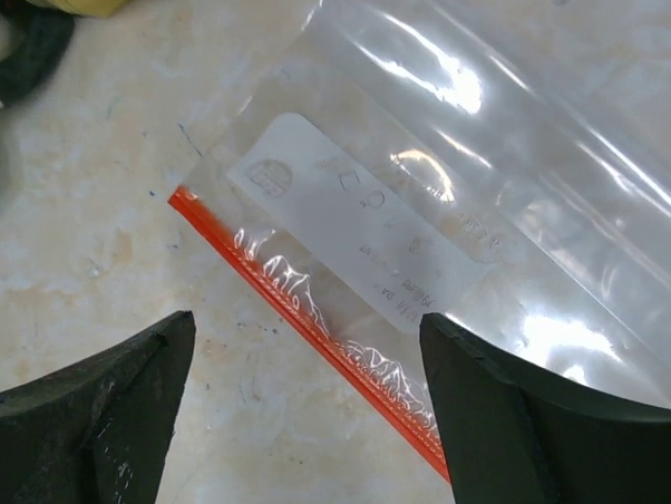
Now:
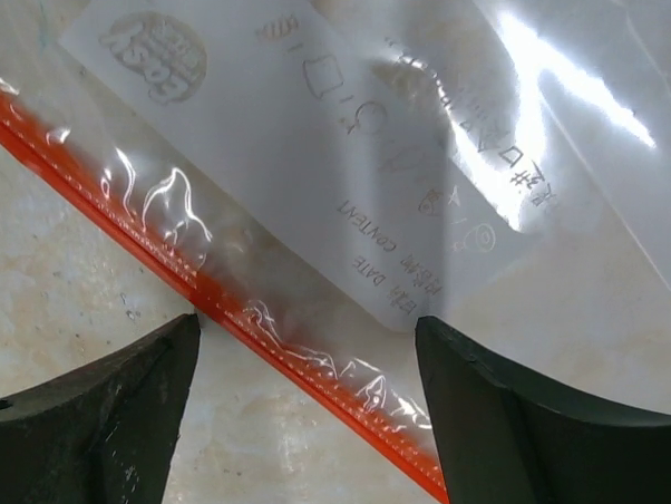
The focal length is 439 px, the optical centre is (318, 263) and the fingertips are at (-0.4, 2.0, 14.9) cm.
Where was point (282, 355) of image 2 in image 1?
[331, 348]
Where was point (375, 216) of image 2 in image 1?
[383, 254]
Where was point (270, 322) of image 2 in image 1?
[323, 321]
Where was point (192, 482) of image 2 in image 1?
[267, 469]
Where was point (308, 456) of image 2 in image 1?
[352, 446]
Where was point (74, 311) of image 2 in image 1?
[209, 324]
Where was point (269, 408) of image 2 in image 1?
[323, 400]
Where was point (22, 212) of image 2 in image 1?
[193, 262]
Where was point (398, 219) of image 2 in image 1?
[397, 255]
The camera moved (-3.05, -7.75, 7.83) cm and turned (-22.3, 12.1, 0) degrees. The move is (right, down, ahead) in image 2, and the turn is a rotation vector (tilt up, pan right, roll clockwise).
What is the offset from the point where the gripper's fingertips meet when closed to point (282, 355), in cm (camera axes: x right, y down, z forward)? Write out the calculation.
Same point in image 1: (331, 348)
Lens distortion: small
With the camera's turn undone = (331, 348) rotated by (22.3, -12.1, 0) degrees = (236, 174)
Shift in y = 174 - 355 = -181 px
Pixels from centre = 174 - 263 = -89 px
Depth = (focal length * move down - pixels from centre * move ahead) / shift = (439 * (-7.75) - (-89) * 7.83) / (-181) = (-3402.25 - (-696.87)) / (-181) = -2705.38 / (-181) = 14.9 cm
Right of the camera = (x - centre x) * depth / focal length = (282 - 318) * 14.9 / 439 = -1.2 cm
Down from the camera = (y - centre y) * depth / focal length = (355 - 263) * 14.9 / 439 = 3.1 cm
From the fingertips = (right, down, depth) - fingertips = (-1.2, 3.1, 14.9) - (-0.4, 2.0, 14.9) = (-0.8, 1.1, 0.0) cm
Between the fingers? yes
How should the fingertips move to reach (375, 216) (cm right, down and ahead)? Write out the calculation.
Same point in image 1: (383, 254)
Lens distortion: small
With the camera's turn undone = (383, 254) rotated by (22.3, -12.1, 0) degrees = (290, 73)
Shift in y = 73 - 216 = -143 px
Pixels from centre = 73 - 263 = -190 px
Depth = (focal length * move down - pixels from centre * move ahead) / shift = (439 * (-7.75) - (-190) * 7.83) / (-143) = (-3402.25 - (-1487.7)) / (-143) = -1914.55 / (-143) = 13.4 cm
Right of the camera = (x - centre x) * depth / focal length = (375 - 318) * 13.4 / 439 = 1.7 cm
Down from the camera = (y - centre y) * depth / focal length = (216 - 263) * 13.4 / 439 = -1.4 cm
From the fingertips = (right, down, depth) - fingertips = (1.7, -1.4, 13.4) - (-0.4, 2.0, 14.9) = (2.1, -3.4, -1.5) cm
Between the fingers? no
